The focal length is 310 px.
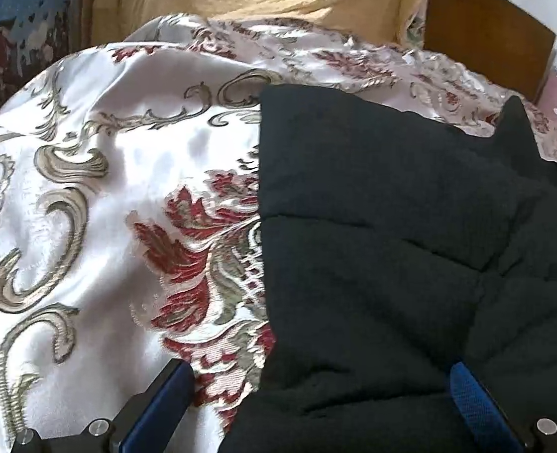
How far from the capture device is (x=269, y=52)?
0.383m

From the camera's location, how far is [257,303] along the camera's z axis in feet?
0.442

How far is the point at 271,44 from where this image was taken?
41.8cm

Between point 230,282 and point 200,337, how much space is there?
0.101 feet

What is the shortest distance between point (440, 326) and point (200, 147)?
18.5cm

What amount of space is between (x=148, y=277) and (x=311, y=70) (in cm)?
34.6

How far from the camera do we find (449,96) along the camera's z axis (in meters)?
0.423

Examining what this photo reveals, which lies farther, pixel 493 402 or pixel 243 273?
pixel 243 273

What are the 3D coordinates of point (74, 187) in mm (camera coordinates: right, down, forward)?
(-111, -25, 139)

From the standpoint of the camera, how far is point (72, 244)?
0.385 feet

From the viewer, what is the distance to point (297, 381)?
0.335ft

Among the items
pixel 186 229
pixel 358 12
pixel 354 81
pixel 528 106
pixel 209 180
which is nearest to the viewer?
pixel 186 229

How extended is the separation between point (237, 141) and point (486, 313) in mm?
189

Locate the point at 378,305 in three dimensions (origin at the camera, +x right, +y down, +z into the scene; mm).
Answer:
(40, 31, 114)

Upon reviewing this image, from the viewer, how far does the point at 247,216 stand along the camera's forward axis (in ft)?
0.548

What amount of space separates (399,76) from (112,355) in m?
0.547

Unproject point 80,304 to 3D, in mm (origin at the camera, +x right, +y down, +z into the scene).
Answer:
(-80, 27, 100)

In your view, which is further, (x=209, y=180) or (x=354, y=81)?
(x=354, y=81)

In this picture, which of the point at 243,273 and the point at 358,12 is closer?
the point at 243,273

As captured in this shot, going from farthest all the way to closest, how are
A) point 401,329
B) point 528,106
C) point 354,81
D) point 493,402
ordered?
point 528,106 > point 354,81 > point 401,329 > point 493,402

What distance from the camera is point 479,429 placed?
63 millimetres

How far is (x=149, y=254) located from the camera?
0.137m

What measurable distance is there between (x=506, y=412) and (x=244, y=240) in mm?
136
